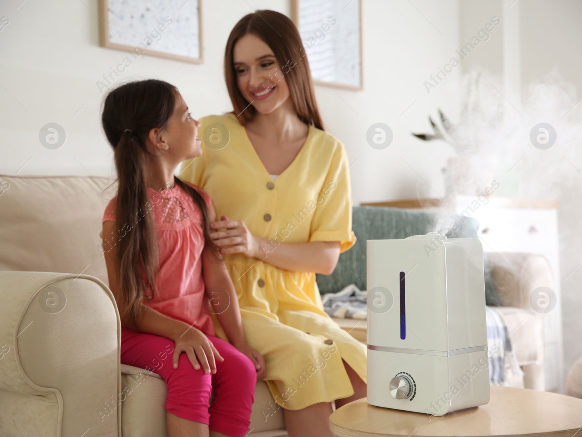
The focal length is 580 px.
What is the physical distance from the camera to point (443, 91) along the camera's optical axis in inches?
133

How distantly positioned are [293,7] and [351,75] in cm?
46

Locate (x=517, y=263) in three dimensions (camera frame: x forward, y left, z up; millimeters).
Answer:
(2350, -916, -182)

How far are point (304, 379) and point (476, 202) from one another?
1.65 meters

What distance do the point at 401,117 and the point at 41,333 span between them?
2507 millimetres

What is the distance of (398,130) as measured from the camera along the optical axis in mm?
3169

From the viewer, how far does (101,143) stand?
6.63 feet

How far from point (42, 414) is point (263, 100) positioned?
96 cm

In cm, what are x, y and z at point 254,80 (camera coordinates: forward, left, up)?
(161, 10, 38)

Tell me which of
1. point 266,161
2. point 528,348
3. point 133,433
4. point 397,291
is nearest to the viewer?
point 397,291

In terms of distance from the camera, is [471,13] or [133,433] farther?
[471,13]

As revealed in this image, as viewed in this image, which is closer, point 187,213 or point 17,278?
point 17,278

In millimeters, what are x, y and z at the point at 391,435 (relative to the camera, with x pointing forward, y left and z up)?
(838, -144, -313)

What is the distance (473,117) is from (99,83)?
1.99 metres

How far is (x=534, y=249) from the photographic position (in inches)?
111

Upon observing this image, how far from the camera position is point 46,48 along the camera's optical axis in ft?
6.17

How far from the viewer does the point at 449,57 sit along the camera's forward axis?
3.48 metres

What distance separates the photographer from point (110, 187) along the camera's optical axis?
5.71 feet

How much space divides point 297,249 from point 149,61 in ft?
3.30

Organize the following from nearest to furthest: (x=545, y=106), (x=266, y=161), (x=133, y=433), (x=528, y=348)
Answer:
1. (x=133, y=433)
2. (x=266, y=161)
3. (x=528, y=348)
4. (x=545, y=106)

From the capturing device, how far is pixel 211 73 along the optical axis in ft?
7.57

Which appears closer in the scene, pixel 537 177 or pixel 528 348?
pixel 528 348

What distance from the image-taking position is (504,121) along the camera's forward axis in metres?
3.27
